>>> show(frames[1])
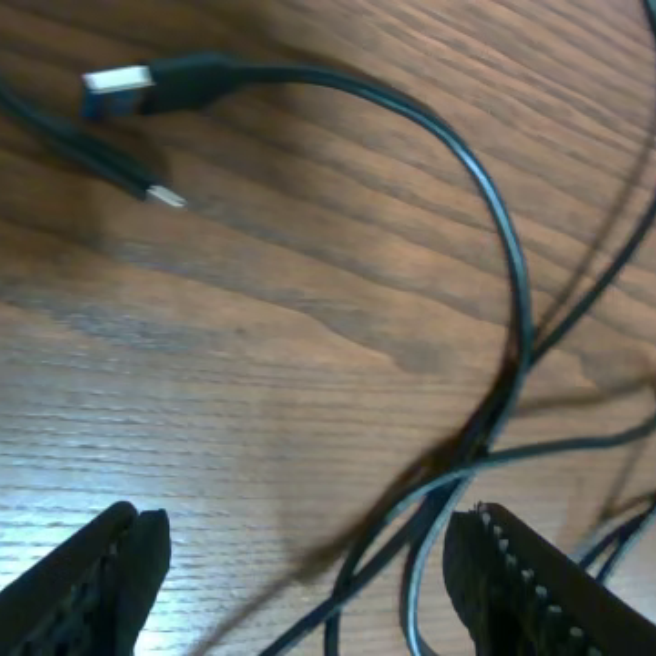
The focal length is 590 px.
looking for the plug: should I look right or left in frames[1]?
Left
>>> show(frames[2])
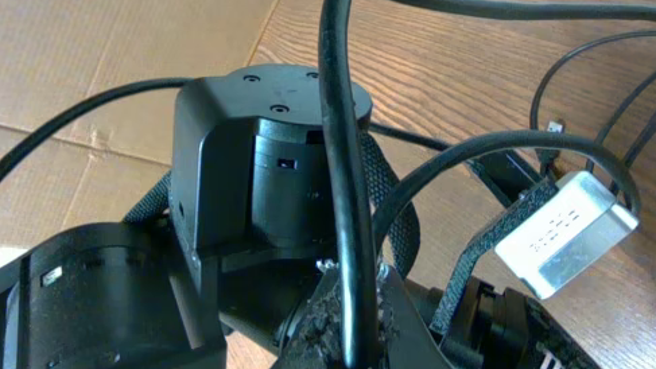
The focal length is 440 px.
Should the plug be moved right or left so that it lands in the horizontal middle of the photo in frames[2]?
Left
